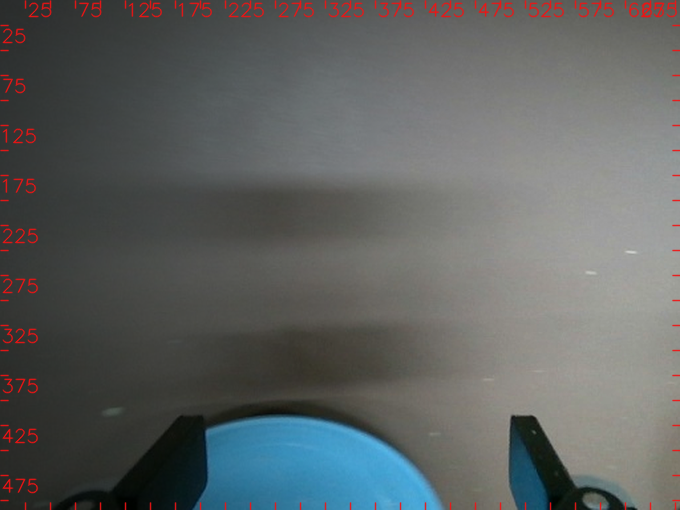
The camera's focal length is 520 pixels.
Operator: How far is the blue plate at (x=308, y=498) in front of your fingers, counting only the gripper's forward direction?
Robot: 0.121 metres.
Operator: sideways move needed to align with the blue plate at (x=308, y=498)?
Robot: Left by 0.038 metres.
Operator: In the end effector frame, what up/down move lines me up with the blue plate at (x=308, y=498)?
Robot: Down by 0.102 metres.
